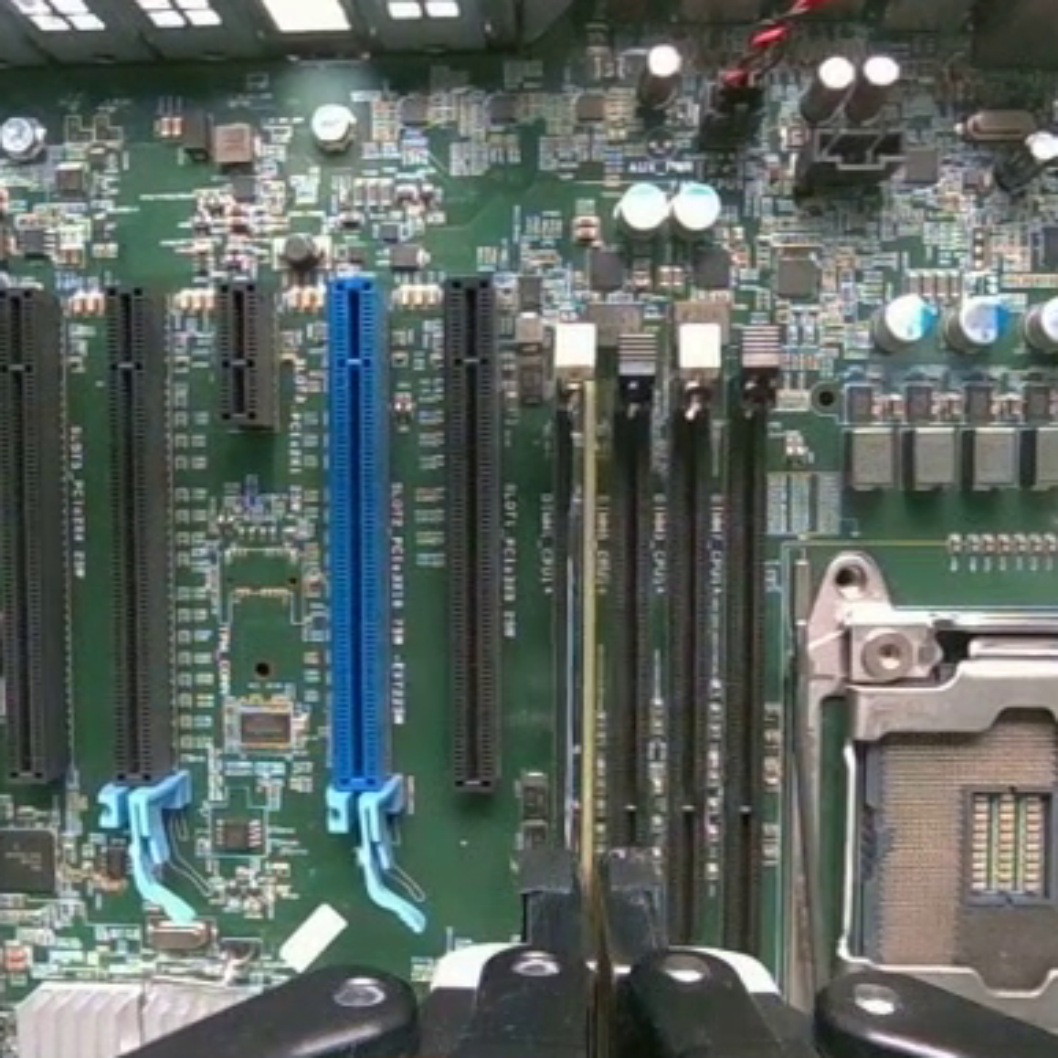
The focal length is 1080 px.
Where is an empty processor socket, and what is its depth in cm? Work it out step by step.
Location: (1015, 823)
Opposite edges: (1012, 714), (1012, 990)
Apparent size = 990 − 714 = 276 px
Real size ≈ 5.0 cm
Depth = focal length × real size / apparent size = 1080 × 5.0 / 276 = 19.6 cm
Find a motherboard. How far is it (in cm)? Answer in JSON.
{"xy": [280, 204], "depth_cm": 19.7}
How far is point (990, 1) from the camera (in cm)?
17.4
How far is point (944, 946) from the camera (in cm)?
19.1
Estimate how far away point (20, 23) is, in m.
0.182
